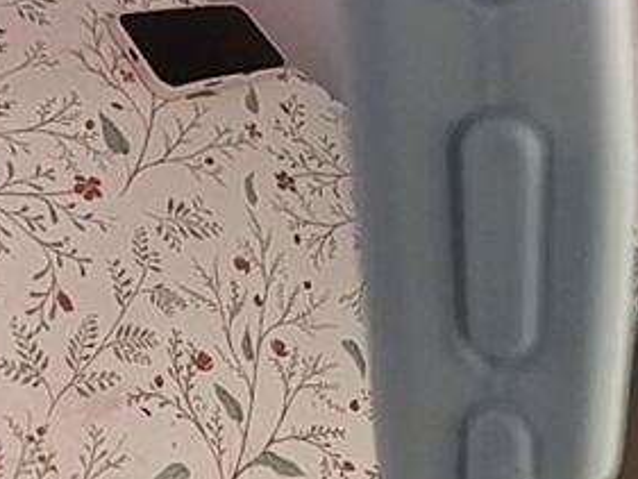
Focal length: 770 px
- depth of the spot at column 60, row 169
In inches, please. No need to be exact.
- 16 inches.
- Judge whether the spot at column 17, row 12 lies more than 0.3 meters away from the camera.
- Yes.
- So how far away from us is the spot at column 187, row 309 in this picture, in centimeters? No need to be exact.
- 42 centimeters.
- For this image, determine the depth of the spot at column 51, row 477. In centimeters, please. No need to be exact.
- 31 centimeters.
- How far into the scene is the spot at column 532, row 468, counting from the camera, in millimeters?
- 50 millimeters.
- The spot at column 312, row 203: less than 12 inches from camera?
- No.
